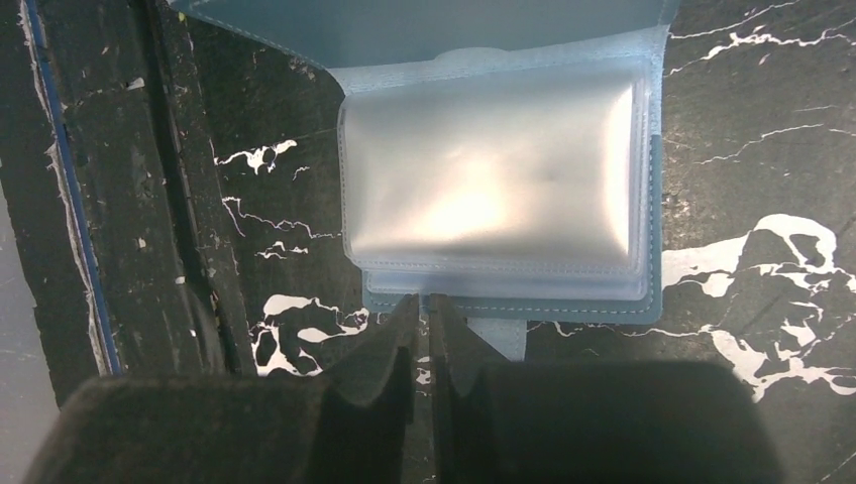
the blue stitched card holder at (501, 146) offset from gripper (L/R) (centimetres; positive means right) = +2.5
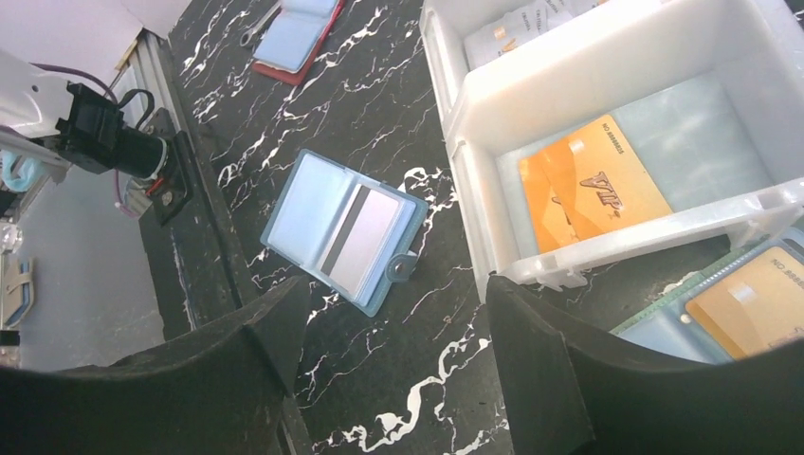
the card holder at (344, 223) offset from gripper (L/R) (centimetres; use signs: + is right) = -4.8
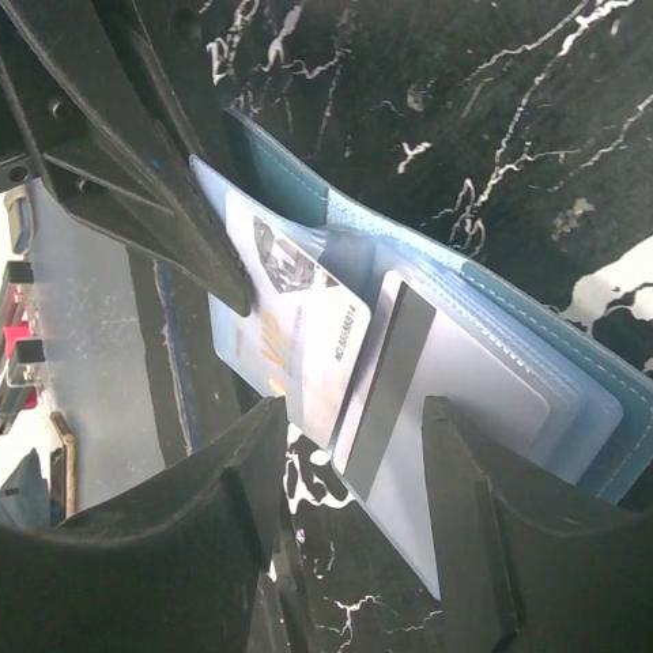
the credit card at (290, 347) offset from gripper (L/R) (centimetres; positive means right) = -1.9
